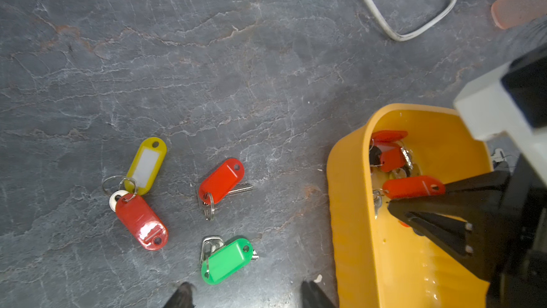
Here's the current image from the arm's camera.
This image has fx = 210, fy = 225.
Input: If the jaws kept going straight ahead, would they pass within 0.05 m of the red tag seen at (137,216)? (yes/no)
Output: No
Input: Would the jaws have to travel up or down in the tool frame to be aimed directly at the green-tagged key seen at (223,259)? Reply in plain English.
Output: In the tool frame, pointing straight at the green-tagged key seen at (223,259) requires the gripper to move down.
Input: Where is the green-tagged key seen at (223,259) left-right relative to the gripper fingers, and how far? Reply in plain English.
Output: Laterally, the green-tagged key seen at (223,259) lies away from the gripper tips by 2.1 cm to the left.
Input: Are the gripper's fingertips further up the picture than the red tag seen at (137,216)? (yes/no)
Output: No.
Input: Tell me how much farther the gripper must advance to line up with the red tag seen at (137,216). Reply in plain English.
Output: The approach-axis offset between the TCP and the red tag seen at (137,216) is 7.1 cm.
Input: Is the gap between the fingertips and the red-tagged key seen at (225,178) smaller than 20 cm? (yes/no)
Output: Yes
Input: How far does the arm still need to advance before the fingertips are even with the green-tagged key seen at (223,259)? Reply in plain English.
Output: The fingertips would draw level with the green-tagged key seen at (223,259) after a forward move of 6.9 cm.
